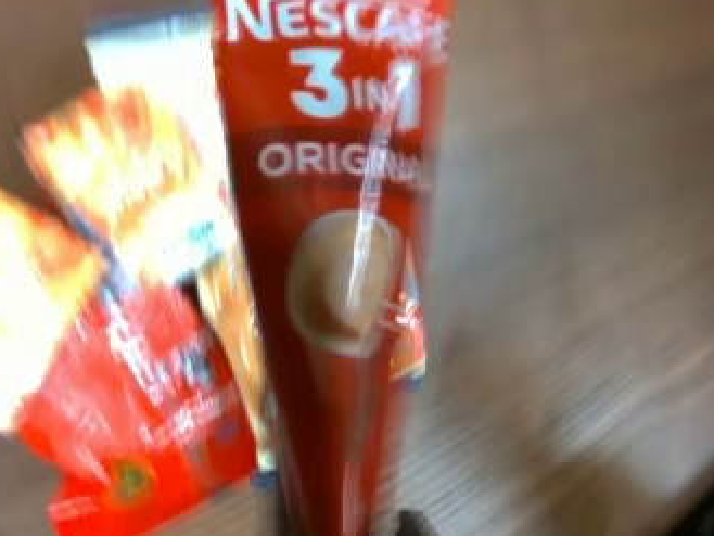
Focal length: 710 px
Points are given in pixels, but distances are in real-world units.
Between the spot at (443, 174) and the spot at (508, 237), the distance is 0.066 m.
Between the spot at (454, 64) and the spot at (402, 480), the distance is 0.253 m.
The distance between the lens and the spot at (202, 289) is 0.306 m.
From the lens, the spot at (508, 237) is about 0.459 m away.
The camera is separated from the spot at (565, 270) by 0.487 m.
